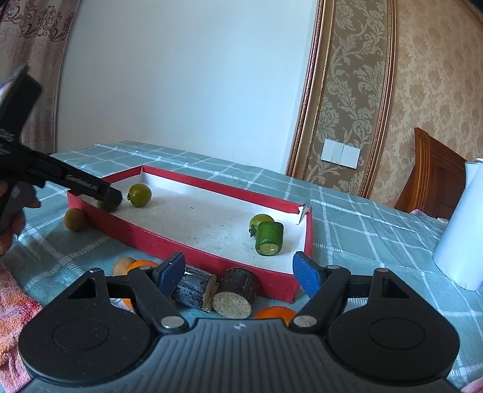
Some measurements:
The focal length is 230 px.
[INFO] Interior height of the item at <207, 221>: 3.2 cm
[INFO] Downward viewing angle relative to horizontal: 20°
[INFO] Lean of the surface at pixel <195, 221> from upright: 89°
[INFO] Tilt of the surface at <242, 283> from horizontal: 7°
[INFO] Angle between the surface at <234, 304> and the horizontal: 87°
